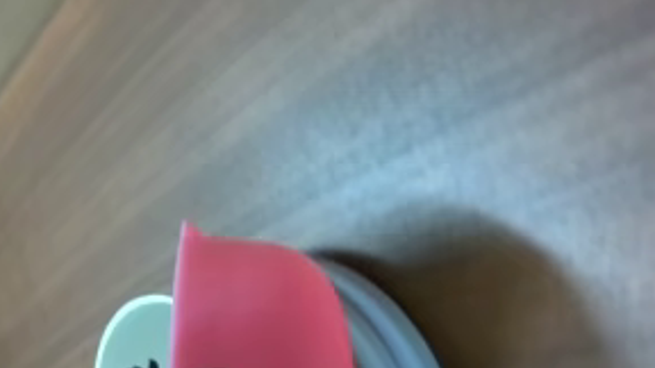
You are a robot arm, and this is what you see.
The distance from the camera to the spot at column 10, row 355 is 70.6 cm.
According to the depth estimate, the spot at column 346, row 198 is 37.6 cm from the camera.
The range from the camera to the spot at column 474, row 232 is 33.2 cm.
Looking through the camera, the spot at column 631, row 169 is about 28.6 cm away.
